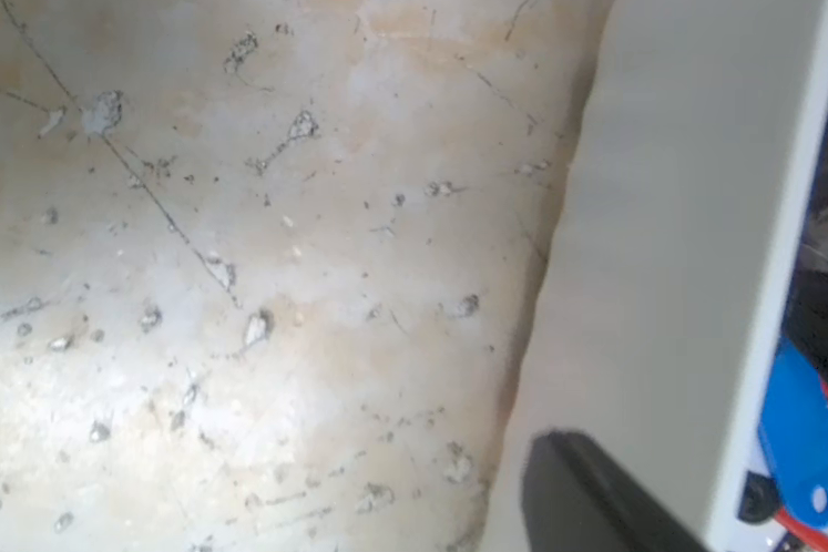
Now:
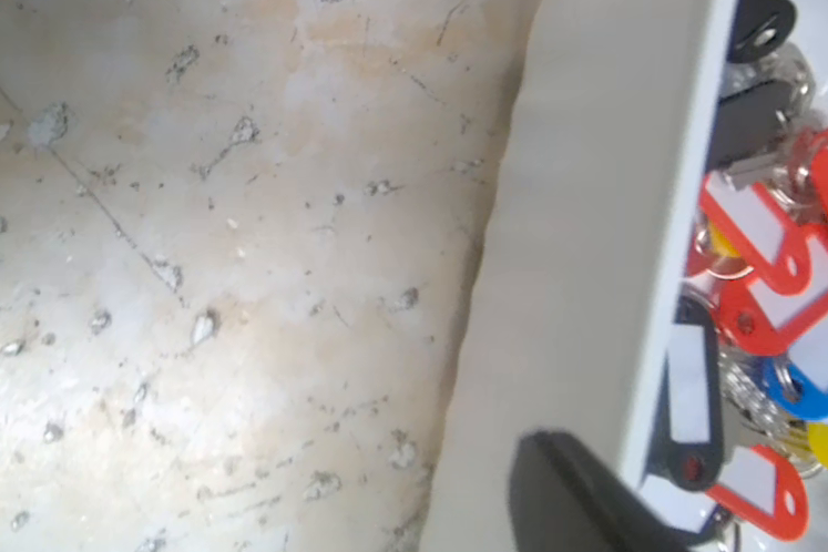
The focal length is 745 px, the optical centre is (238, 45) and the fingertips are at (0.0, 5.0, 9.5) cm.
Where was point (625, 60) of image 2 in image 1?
[719, 62]
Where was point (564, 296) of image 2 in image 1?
[644, 313]
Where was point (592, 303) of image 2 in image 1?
[671, 323]
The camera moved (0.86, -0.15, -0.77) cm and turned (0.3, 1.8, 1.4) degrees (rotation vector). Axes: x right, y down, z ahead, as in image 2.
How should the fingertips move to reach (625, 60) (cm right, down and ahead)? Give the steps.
In image 1: (719, 62)
Lens distortion: small
With the camera's turn undone = (719, 62) rotated by (-0.3, -1.8, -1.4) degrees = (687, 54)
Shift in x = 687 - 625 = 62 px
Pixels from centre = 687 - 238 = 449 px
Depth = (focal length * move right - pixels from centre * move ahead) / shift = (745 * 0.86 - 449 * (-0.77)) / 62 = (640.7 - (-345.73)) / 62 = 986.43 / 62 = 15.9 cm
Right of the camera = (x - centre x) * depth / focal length = (625 - 238) * 15.9 / 745 = 8.3 cm
Down from the camera = (y - centre y) * depth / focal length = (60 - 45) * 15.9 / 745 = 0.3 cm
From the fingertips = (right, down, depth) - fingertips = (8.3, 0.3, 15.9) - (0.0, 5.0, 9.5) = (8.3, -4.7, 6.4) cm
Between the fingers? no
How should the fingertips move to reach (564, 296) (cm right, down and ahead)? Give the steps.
In image 1: (644, 313)
Lens distortion: small
With the camera's turn undone = (644, 313) rotated by (-0.3, -1.8, -1.4) degrees = (621, 303)
Shift in x = 621 - 564 = 57 px
Pixels from centre = 621 - 238 = 383 px
Depth = (focal length * move right - pixels from centre * move ahead) / shift = (745 * 0.86 - 383 * (-0.77)) / 57 = (640.7 - (-294.91)) / 57 = 935.61 / 57 = 16.4 cm
Right of the camera: about 7.2 cm
Down from the camera: about 5.2 cm
From the fingertips = (right, down, depth) - fingertips = (7.2, 5.2, 16.4) - (0.0, 5.0, 9.5) = (7.2, 0.2, 6.9) cm
Between the fingers? no
